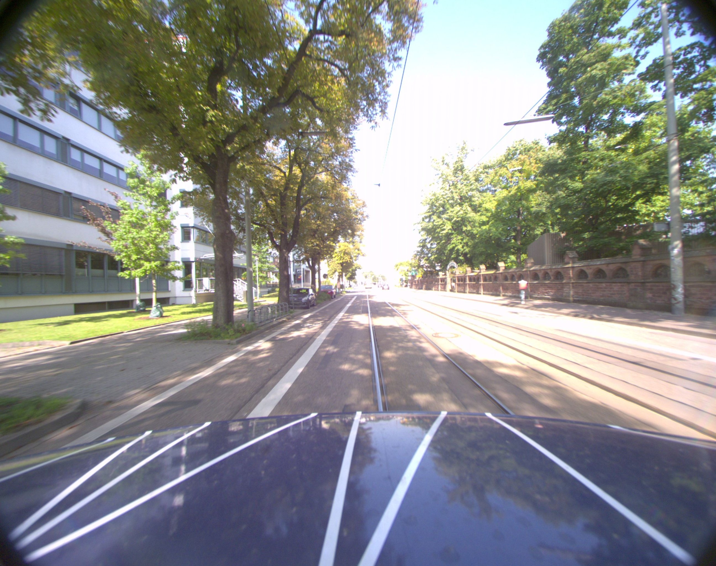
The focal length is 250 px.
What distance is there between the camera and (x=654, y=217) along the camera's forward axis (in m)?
23.5

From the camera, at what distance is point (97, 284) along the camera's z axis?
1588 centimetres

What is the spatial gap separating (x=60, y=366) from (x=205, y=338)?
3.05 m

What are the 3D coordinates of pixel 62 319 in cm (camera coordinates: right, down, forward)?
(-1549, 175, 1309)

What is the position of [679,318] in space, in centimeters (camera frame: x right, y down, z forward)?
(1089, 111, 854)

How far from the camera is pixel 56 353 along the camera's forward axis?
7125mm

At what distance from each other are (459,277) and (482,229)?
20.6 feet

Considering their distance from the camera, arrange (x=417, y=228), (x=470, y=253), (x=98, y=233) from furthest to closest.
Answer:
(x=417, y=228) → (x=470, y=253) → (x=98, y=233)

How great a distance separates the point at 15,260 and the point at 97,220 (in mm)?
4494

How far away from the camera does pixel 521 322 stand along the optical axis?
9.56 m

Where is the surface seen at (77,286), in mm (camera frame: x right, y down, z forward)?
(-16549, 58, 14747)

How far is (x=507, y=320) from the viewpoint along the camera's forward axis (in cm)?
1004

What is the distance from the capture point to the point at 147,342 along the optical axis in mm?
8012

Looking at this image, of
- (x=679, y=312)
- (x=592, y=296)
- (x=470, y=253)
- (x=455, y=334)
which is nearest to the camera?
(x=455, y=334)

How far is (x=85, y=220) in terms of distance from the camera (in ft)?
50.1

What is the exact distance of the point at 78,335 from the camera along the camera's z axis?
29.5 feet

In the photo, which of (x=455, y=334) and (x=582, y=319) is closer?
(x=455, y=334)

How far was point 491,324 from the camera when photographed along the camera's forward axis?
9.22 meters

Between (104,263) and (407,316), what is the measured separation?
770 inches

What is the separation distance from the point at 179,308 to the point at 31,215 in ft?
29.4

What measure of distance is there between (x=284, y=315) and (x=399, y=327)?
21.0 feet

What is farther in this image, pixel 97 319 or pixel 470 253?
pixel 470 253

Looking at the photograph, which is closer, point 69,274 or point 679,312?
point 679,312
